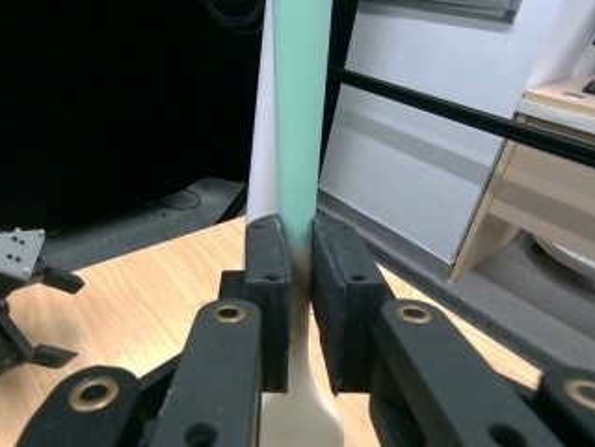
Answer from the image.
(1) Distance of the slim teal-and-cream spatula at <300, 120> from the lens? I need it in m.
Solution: Looks like 0.086 m.
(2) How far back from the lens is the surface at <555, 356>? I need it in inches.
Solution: It's about 54.1 in away.
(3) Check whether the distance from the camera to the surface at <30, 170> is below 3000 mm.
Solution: yes
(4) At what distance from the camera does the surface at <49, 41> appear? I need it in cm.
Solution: Somewhere near 117.0 cm.
